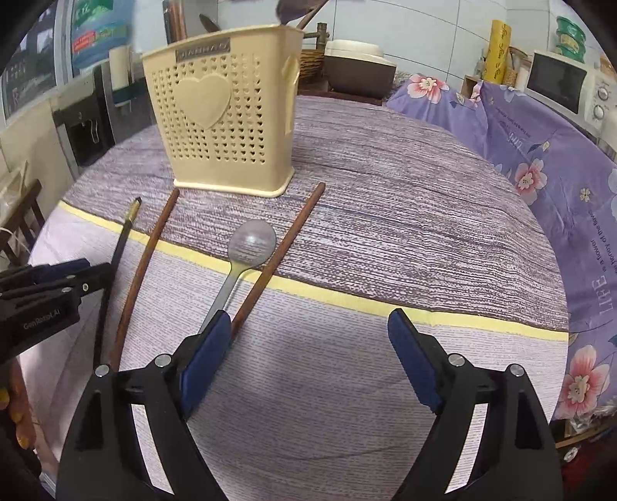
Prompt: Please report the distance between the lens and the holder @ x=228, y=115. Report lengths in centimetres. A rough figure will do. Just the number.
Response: 16

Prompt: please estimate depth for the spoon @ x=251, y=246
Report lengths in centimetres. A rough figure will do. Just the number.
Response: 18

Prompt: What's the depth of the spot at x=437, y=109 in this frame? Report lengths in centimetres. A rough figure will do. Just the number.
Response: 57

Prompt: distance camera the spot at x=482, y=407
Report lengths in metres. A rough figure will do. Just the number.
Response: 0.09

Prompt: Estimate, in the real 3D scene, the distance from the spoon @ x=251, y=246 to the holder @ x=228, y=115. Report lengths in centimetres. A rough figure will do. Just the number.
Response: 11

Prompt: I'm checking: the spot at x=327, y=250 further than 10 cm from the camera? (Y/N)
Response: Y

